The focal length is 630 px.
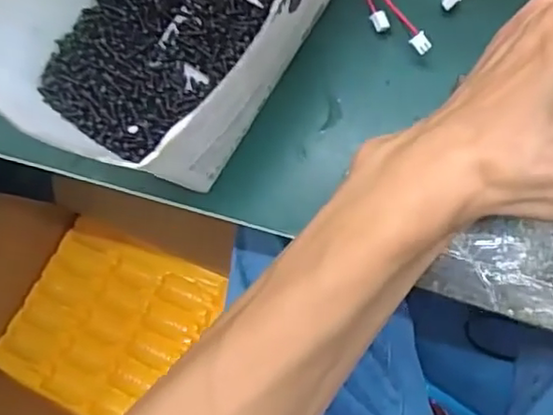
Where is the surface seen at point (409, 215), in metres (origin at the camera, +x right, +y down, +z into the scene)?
(0.047, 0.003, 0.216)

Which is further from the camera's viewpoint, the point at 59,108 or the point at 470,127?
the point at 59,108

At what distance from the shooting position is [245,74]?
0.24m

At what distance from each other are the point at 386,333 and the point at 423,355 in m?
0.55

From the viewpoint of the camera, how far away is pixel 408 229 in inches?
8.52

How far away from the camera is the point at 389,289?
0.23 metres

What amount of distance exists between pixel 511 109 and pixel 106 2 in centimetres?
20.1

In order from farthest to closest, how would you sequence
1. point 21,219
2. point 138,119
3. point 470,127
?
point 21,219, point 138,119, point 470,127

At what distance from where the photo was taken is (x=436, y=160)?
0.710 feet

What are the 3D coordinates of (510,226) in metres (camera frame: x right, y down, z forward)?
(0.104, 0.008, 0.269)

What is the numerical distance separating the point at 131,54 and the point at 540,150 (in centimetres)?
19.8

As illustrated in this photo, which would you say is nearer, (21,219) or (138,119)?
(138,119)

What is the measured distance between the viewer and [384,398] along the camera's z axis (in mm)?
432

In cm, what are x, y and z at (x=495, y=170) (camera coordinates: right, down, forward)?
(7.7, -1.3, 21.2)

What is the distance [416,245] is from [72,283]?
0.82m

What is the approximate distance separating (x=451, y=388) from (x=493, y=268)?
733mm

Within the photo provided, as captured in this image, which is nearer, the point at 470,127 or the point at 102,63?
the point at 470,127

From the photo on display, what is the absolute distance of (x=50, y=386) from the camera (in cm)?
92.6

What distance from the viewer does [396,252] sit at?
0.22 meters

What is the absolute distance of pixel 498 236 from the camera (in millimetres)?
273

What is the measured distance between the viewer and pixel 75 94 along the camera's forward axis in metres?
0.30

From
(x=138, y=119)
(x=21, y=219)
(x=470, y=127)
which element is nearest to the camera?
(x=470, y=127)

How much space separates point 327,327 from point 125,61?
16.8cm
